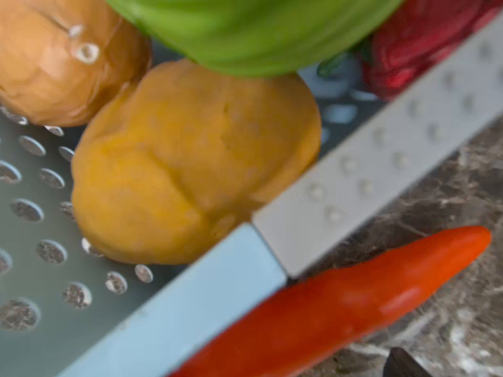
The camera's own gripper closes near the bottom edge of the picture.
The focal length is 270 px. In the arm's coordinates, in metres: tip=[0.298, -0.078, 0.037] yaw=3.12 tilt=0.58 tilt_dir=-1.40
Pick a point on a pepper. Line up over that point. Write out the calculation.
Pepper: pixel (451, 5)
Going straight down, the gripper lands at: (273, 338)
Gap right in the image ≈ 0.051 m
Gap up in the image ≈ 0.098 m
Image right, in the arm's axes = (cos(yaw), sin(yaw)) = (cos(3.12), sin(3.12)) = (-1.000, 0.022)
Image up, in the arm's axes = (-sin(yaw), cos(yaw)) = (-0.022, -1.000)
Move = gap right * image right + gap up * image up = 0.051 * (-1.000, 0.022) + 0.098 * (-0.022, -1.000) = (-0.053, -0.097) m
Target = tip + move = (0.298, -0.078) + (-0.053, -0.097) = (0.245, -0.175) m
Length of the move = sqrt((-0.053)^2 + (-0.097)^2) = 0.111 m
Already lined up (within 0.02 m)? 0.111 >= 0.02, so no
